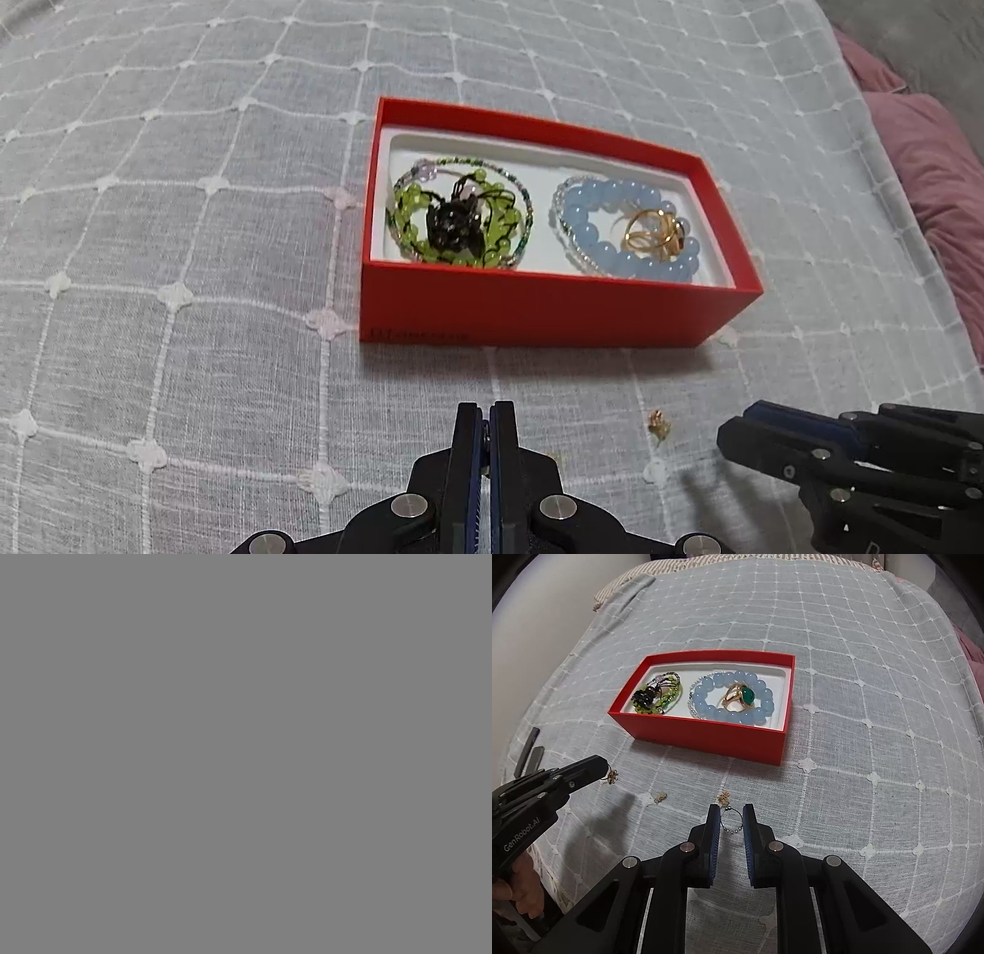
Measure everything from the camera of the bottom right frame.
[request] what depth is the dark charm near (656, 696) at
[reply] roughly 18.3 cm
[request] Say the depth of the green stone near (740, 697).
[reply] roughly 14.7 cm
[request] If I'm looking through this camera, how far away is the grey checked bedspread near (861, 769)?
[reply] roughly 15.2 cm
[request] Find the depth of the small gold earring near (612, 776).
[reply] roughly 14.0 cm
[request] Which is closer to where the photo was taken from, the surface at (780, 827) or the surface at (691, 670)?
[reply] the surface at (780, 827)
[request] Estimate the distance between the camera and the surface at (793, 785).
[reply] roughly 15.9 cm
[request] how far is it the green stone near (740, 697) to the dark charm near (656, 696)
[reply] roughly 9.7 cm
